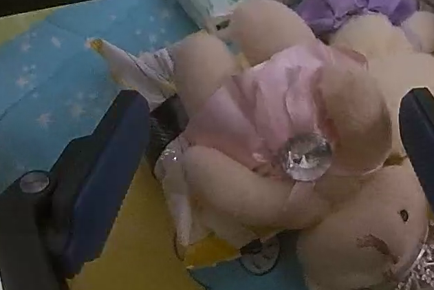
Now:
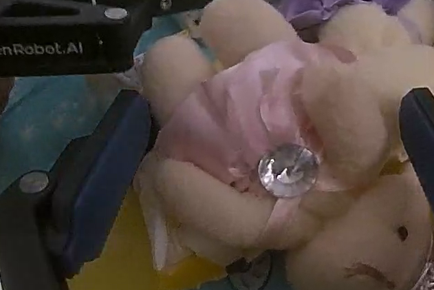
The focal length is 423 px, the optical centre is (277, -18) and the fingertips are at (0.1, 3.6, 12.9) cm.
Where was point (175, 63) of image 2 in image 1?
[206, 60]
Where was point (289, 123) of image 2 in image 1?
[310, 115]
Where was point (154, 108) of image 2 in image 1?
[183, 100]
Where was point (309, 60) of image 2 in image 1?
[327, 60]
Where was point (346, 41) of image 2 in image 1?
[354, 47]
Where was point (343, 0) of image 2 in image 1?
[353, 10]
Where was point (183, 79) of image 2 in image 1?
[213, 74]
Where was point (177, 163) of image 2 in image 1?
[204, 150]
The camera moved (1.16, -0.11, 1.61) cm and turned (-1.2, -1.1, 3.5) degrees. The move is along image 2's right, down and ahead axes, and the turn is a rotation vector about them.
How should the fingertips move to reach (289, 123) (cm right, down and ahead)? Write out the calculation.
In image 1: (310, 115)
Lens distortion: small
Without the rotation = (310, 115) rotated by (1.2, 1.1, -3.5) degrees = (326, 103)
Disparity in x = 326 - 289 = 37 px
Pixels from centre = 326 - 277 = 49 px
Depth = (focal length * move right - pixels from centre * move ahead) / disparity = (423 * 1.16 - 49 * 1.61) / 37 = (490.68 - 78.89) / 37 = 411.79 / 37 = 11.1 cm
Right of the camera ≈ 0.3 cm
Down from the camera ≈ 3.9 cm
From the fingertips = (right, down, depth) - fingertips = (0.3, 3.9, 11.1) - (0.1, 3.6, 12.9) = (0.2, 0.3, -1.8) cm
Between the fingers? yes
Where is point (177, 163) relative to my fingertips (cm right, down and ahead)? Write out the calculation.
In image 1: (204, 150)
Lens distortion: too large to triangulate
Depth ≈ 11.1 cm
Right of the camera ≈ -2.9 cm
Down from the camera ≈ 5.2 cm
From the fingertips = (right, down, depth) - fingertips = (-2.9, 5.2, 11.1) - (0.1, 3.6, 12.9) = (-3.0, 1.6, -1.8) cm
Between the fingers? maybe
